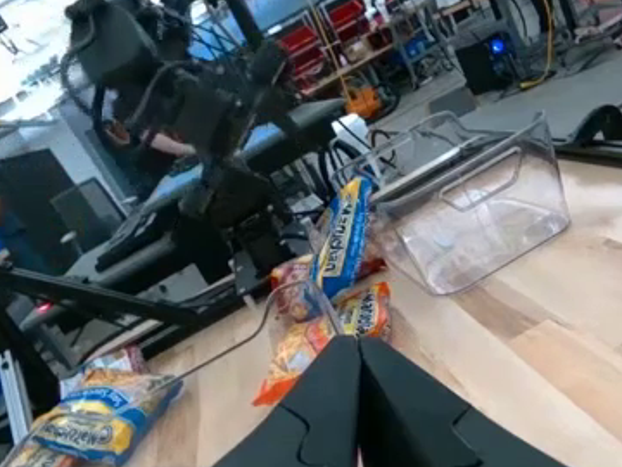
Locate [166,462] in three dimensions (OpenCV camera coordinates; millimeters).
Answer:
(-126, 199, 476)

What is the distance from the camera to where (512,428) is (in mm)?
325

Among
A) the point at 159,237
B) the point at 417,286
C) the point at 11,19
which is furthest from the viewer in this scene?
the point at 11,19

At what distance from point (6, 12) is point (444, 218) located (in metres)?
4.871

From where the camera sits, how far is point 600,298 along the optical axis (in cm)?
39.8

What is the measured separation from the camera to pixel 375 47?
5210mm

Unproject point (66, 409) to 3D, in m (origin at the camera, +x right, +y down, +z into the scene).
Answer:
(-0.250, 0.179, 0.560)

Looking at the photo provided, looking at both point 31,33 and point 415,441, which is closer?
point 415,441

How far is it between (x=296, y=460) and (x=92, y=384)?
1.936 feet

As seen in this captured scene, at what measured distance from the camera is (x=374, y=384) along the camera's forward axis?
3.32 inches

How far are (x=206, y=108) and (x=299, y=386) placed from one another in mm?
475

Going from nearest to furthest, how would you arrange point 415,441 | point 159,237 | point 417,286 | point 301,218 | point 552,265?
point 415,441
point 552,265
point 417,286
point 301,218
point 159,237

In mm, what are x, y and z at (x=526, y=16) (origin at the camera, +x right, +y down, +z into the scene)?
(1806, -1817, 4873)

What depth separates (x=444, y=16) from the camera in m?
5.056

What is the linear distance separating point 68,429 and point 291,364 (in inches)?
9.33

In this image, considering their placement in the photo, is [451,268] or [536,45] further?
[536,45]

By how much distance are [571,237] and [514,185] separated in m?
0.067

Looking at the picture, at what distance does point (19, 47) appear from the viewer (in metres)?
4.413

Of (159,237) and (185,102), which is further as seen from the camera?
(159,237)

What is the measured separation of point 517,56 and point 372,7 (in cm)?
129.2

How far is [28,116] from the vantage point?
14.772 ft

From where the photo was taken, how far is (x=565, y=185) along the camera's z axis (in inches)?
23.50

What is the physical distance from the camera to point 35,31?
4.440 metres
